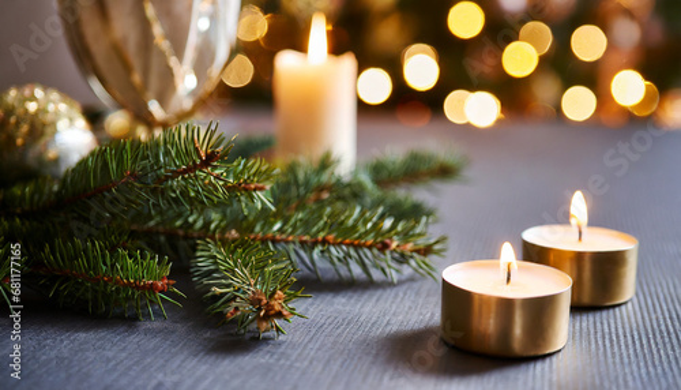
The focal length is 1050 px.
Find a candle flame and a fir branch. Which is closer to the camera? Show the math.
Candle flame: at (318, 40), depth ~ 53.4 cm
Fir branch: at (313, 236), depth ~ 37.4 cm
Compare the depths: 37.4 < 53.4
Answer: fir branch
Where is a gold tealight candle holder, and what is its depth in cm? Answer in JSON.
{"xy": [505, 307], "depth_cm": 31.1}
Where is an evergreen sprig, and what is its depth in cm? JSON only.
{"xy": [104, 277], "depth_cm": 33.1}
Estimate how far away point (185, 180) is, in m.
0.34
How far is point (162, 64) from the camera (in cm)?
42.4
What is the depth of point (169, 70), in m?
0.43
